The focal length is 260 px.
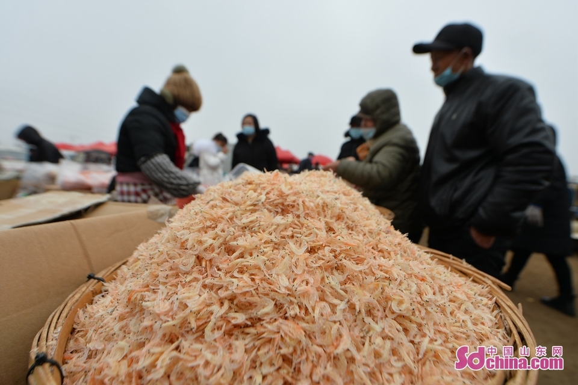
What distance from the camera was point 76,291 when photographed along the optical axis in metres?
0.70

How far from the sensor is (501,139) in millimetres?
1056

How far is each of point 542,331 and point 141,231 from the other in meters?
2.87

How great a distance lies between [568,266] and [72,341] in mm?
3458

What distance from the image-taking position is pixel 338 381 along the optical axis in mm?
420

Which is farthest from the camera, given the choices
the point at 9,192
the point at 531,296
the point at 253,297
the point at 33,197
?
the point at 531,296

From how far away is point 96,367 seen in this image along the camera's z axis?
48 centimetres

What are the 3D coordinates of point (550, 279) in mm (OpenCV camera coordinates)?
(3218, 1073, 3219)

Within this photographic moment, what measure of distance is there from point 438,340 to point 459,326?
0.10 m

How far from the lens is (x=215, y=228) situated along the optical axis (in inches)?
25.3

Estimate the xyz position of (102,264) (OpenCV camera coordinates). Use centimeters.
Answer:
(-67, 26, 93)

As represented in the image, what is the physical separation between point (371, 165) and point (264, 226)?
2.79 ft

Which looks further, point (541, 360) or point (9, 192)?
point (9, 192)

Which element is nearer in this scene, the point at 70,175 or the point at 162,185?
the point at 162,185

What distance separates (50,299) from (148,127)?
91 centimetres

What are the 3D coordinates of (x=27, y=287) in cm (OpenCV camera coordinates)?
(-69, 25, 69)

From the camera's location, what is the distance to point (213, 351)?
440mm

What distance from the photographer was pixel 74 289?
2.69ft

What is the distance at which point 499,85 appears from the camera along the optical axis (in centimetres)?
110

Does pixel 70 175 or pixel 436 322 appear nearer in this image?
pixel 436 322

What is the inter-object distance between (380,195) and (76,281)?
1.36 m

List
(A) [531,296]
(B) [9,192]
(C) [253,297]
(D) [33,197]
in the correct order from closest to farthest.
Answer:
(C) [253,297], (D) [33,197], (B) [9,192], (A) [531,296]

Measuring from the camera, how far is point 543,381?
4.96 ft
